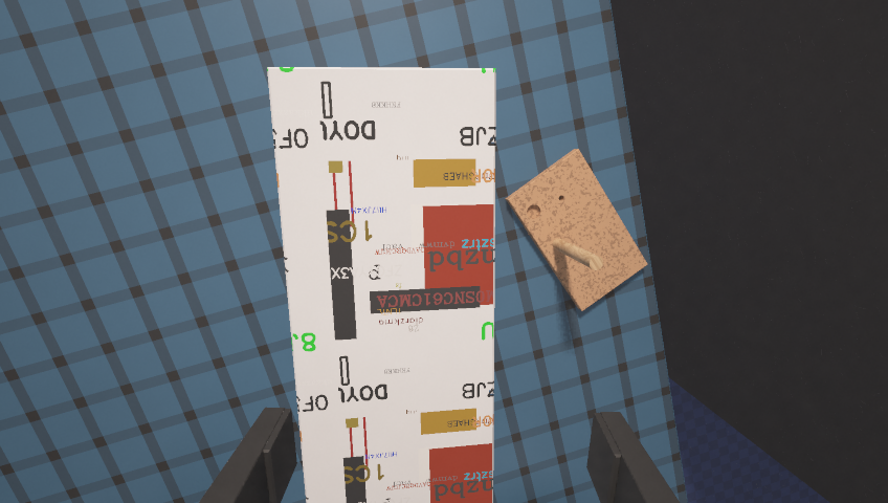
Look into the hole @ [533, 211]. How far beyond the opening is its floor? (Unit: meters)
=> 0.004
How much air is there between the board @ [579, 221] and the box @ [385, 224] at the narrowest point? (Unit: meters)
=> 0.044
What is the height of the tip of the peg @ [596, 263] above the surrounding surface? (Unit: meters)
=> 0.064
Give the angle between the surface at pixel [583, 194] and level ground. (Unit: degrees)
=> 0
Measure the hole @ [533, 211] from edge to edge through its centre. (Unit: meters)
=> 0.011
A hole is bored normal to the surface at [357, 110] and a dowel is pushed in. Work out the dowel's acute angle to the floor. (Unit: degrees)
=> 90
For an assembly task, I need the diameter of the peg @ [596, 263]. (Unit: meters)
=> 0.009
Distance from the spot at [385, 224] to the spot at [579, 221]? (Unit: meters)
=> 0.204
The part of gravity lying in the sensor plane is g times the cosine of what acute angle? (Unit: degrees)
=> 76
